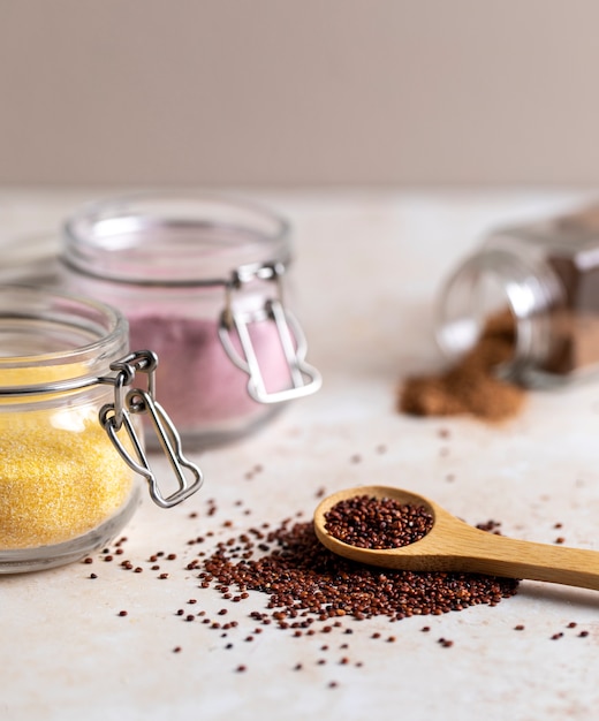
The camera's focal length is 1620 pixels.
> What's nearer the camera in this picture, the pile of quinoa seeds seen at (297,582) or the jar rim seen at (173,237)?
the pile of quinoa seeds
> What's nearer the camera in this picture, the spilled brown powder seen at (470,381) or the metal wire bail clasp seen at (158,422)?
the metal wire bail clasp
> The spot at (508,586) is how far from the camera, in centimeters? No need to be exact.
49 centimeters
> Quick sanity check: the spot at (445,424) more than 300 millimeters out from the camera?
yes
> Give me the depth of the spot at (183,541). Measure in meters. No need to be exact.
0.52 meters
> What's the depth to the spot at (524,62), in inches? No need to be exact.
34 inches
